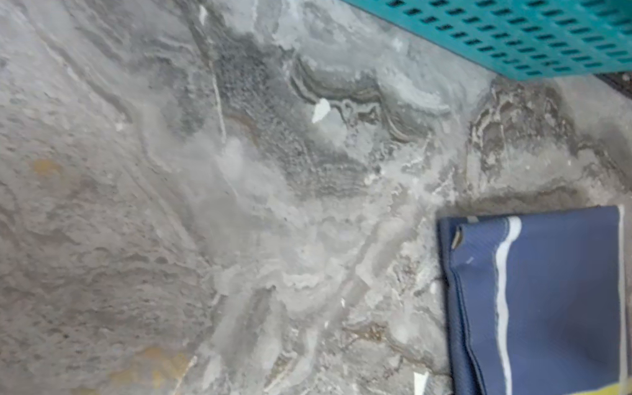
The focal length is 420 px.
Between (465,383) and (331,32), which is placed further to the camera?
(465,383)

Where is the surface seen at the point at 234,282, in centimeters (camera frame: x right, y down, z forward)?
(-3.1, 3.0, 15.3)

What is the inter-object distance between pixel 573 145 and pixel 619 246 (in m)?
0.067

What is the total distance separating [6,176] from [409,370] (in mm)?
182

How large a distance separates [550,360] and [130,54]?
0.861 feet

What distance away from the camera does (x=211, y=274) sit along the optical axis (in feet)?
0.485

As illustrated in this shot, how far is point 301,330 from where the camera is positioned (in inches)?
6.64

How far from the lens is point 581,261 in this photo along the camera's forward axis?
27.7 centimetres

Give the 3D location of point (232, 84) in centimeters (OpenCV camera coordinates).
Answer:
(-3.4, -4.1, 16.2)

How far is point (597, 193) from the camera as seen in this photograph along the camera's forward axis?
12.76 inches

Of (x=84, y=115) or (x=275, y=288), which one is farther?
(x=275, y=288)

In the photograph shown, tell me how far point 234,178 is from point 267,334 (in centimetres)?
5.8

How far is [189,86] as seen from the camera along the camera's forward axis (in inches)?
5.92

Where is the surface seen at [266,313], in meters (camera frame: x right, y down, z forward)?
(-0.020, 0.043, 0.160)

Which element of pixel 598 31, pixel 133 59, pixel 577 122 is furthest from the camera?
pixel 577 122

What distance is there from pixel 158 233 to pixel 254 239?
38mm

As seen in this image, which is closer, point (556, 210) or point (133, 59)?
point (133, 59)

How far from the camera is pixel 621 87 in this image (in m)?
0.354

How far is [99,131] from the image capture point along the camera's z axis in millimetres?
129

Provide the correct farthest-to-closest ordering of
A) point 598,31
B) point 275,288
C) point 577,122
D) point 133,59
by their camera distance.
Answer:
1. point 577,122
2. point 598,31
3. point 275,288
4. point 133,59

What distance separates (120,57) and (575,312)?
278mm

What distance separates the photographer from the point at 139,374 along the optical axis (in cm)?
12.8

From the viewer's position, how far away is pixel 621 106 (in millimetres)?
359
